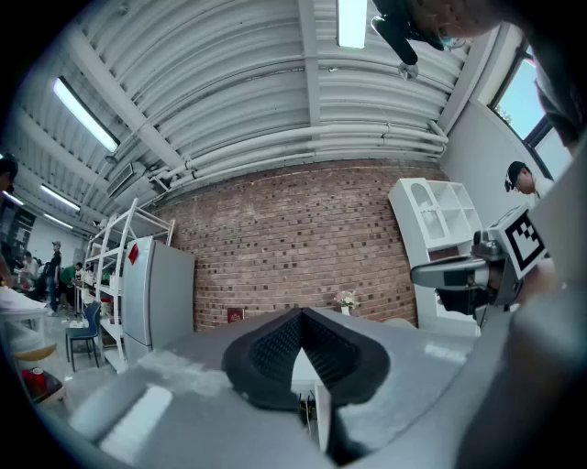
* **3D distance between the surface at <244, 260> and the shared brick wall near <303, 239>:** 0.59 m.
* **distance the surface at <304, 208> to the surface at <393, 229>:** 0.88 m.
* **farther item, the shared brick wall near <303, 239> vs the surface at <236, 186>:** The surface at <236, 186>.
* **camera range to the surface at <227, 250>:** 1.30 m.
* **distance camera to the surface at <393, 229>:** 1.17 m.
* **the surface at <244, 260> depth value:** 1.25 m.
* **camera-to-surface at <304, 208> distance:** 1.34 m.
